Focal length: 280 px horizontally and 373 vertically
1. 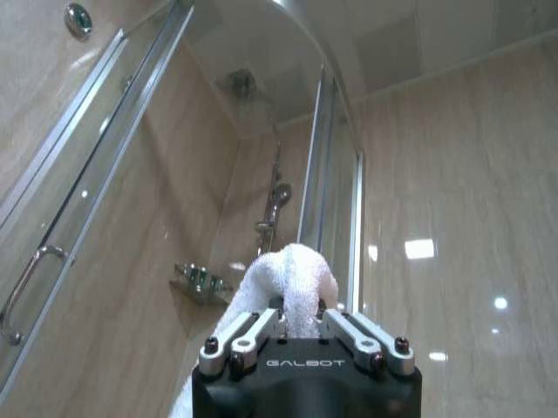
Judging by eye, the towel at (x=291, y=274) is 21 cm from the camera.
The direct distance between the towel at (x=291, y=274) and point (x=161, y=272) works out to 104 cm.
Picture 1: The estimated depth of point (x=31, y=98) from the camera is 92 cm.
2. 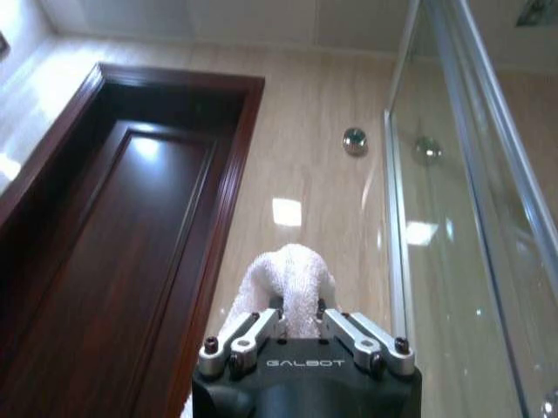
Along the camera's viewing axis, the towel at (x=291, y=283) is 20 cm out.
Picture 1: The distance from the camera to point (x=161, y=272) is 111 cm.
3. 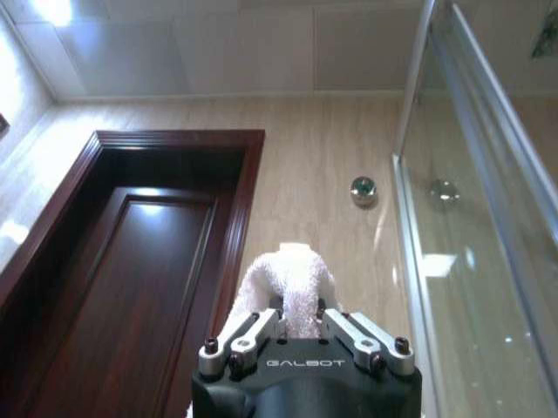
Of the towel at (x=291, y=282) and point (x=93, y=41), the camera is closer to the towel at (x=291, y=282).
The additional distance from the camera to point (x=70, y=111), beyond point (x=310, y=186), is 44 cm.
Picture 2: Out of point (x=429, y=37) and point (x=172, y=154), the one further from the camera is point (x=172, y=154).
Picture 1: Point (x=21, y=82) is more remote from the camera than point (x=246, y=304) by 69 cm.
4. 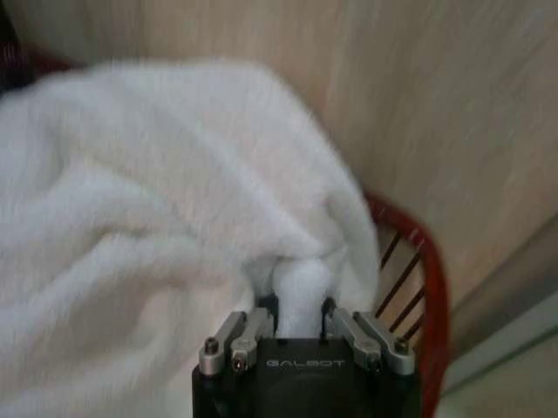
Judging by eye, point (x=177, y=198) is 18 cm from the camera.
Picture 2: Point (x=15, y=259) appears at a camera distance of 97 cm.
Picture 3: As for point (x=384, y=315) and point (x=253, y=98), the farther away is point (x=253, y=98).
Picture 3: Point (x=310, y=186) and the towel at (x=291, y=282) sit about 86 cm from each other.
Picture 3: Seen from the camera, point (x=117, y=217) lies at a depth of 121 cm.
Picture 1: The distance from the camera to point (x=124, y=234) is 103 cm.
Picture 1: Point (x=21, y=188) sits 85 cm from the camera.
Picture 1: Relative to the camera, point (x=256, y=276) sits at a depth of 22 cm.
